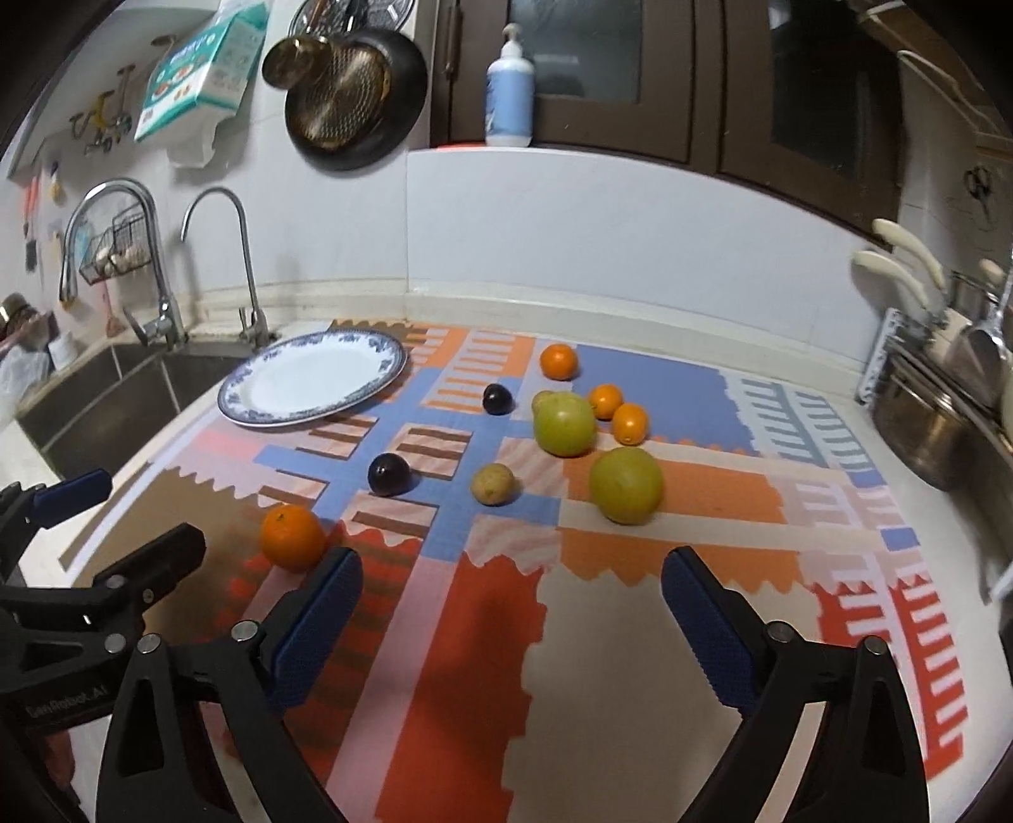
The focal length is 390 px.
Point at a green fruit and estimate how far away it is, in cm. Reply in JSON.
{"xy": [627, 484], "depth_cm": 22.7}
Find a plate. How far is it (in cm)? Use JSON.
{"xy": [304, 378], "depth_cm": 38.3}
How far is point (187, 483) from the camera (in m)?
0.243
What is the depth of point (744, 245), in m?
0.389
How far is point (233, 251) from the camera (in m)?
0.508
